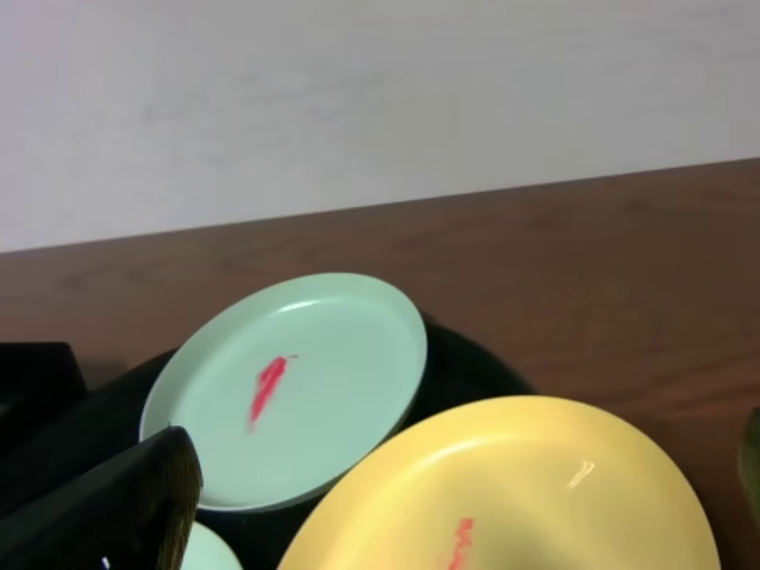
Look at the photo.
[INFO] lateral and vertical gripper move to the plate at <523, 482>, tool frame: 3.3 cm to the right, 13.5 cm down
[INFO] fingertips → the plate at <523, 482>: 18.7 cm
